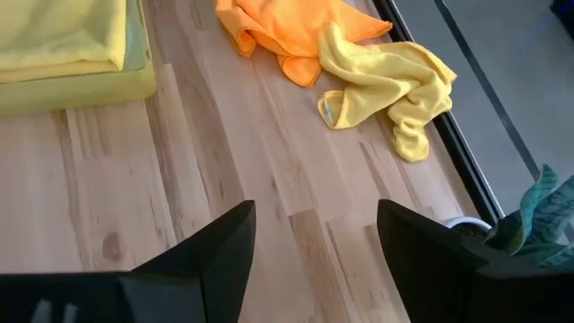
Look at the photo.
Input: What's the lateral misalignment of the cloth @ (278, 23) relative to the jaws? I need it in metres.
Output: left 0.032 m
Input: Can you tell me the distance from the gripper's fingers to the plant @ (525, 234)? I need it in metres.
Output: 0.199 m
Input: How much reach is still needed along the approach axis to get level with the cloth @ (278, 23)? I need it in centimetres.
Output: 37.9 cm
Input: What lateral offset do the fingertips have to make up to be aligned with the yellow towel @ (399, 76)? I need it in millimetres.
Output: right 146 mm
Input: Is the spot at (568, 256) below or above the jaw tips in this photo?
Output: below
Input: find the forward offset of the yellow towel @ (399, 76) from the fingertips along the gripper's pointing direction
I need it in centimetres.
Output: 34.6 cm
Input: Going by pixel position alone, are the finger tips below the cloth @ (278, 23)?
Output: yes
